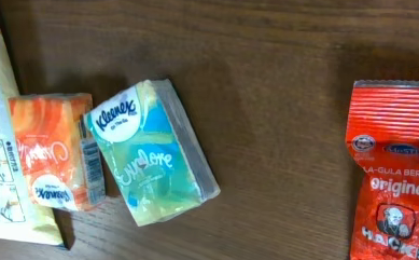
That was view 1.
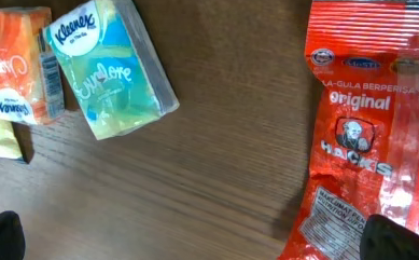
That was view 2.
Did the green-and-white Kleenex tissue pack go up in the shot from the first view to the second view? yes
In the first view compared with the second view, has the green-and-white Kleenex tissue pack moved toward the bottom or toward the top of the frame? toward the bottom
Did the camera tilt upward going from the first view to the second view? no
